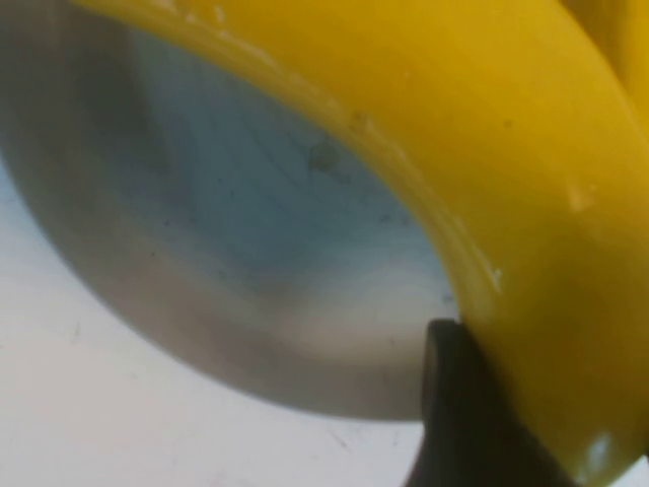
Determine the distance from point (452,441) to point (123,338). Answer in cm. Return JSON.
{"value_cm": 12.7}
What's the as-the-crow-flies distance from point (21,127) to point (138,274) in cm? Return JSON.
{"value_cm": 4.6}
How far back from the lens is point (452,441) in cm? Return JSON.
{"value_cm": 7.5}
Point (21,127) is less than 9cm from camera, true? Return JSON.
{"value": false}
